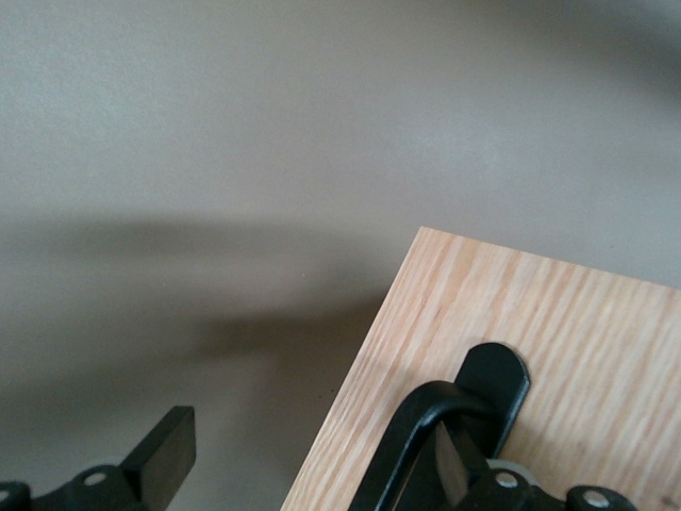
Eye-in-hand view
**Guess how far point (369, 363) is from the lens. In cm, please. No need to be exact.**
about 20cm

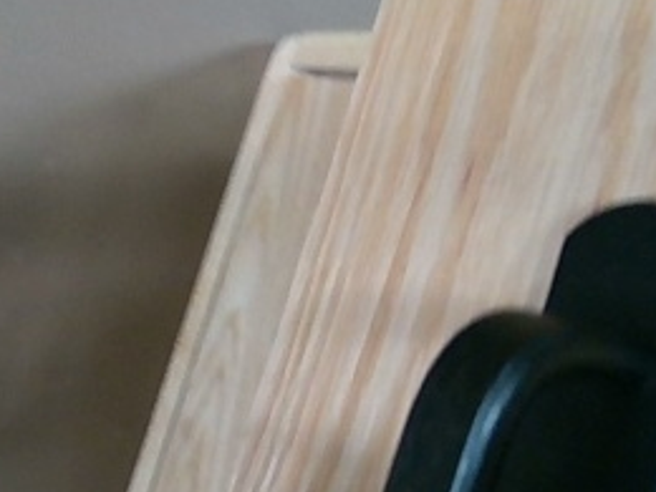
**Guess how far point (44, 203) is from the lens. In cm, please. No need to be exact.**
about 34cm

